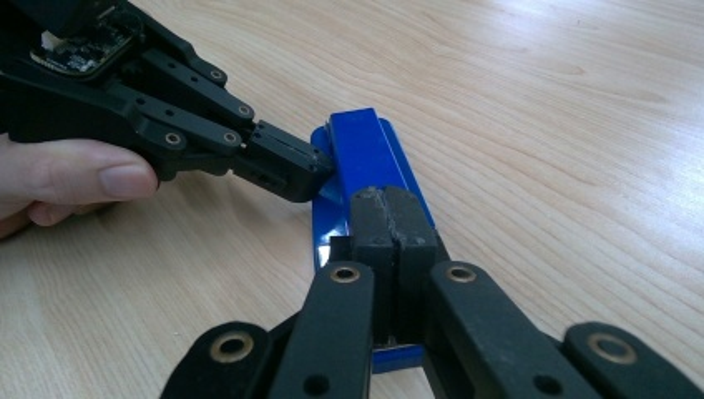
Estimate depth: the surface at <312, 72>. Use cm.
26.7 centimetres
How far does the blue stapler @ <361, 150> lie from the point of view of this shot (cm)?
15.5 centimetres
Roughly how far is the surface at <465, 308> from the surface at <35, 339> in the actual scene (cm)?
18.6 centimetres
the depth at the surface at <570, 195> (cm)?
18.2 centimetres
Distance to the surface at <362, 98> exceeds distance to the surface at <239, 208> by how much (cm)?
5.1 centimetres
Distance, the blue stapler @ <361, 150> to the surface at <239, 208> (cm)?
7.8 centimetres
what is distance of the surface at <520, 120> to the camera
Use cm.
21.9 centimetres
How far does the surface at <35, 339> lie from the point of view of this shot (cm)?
15.5 centimetres
